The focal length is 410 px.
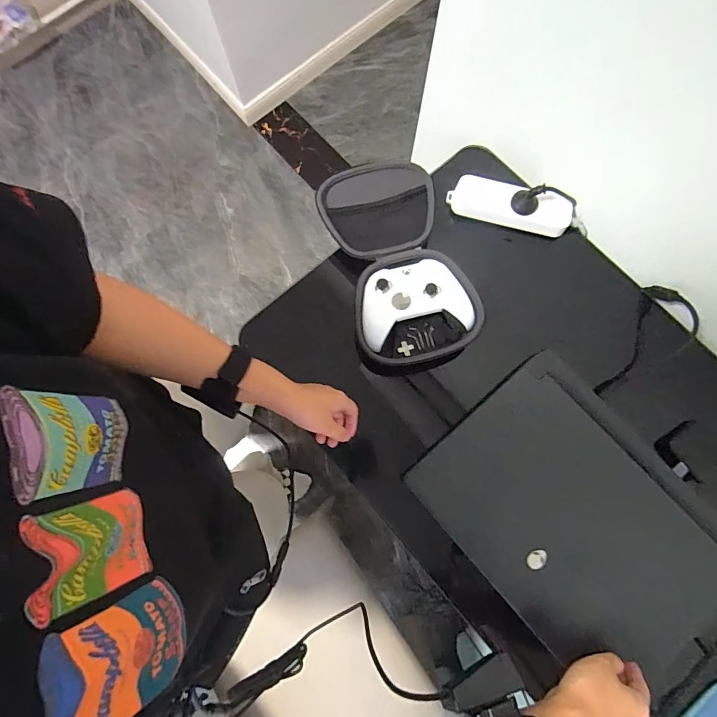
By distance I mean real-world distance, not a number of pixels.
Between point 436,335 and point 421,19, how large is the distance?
1624 millimetres

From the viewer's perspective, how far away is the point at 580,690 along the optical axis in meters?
0.367

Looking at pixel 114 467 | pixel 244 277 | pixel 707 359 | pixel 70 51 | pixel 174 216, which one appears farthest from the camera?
pixel 70 51

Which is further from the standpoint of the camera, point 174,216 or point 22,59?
point 22,59

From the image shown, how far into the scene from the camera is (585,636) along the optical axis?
0.501m

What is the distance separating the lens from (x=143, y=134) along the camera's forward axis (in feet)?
5.718

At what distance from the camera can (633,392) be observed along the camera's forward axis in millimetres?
593

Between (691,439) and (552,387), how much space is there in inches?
8.05

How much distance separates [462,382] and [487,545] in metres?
0.239

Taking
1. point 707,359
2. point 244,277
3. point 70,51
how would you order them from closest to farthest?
point 707,359 → point 244,277 → point 70,51

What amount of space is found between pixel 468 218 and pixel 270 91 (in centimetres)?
146.8

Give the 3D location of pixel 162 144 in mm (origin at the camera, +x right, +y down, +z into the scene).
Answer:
(-819, -893, 1705)

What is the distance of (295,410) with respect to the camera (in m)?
0.476

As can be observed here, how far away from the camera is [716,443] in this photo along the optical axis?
0.557 meters

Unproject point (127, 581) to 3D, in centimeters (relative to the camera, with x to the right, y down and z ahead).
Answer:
(-14.6, 14.1, 25.8)

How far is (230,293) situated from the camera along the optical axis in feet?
4.798

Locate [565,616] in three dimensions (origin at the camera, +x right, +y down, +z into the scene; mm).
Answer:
(260, 324, 513)

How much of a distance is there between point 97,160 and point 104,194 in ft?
0.676

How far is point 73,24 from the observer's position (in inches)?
71.85

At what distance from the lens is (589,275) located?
2.034 feet

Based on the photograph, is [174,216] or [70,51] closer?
[174,216]

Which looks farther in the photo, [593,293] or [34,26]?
[34,26]

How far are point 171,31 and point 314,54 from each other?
822 millimetres
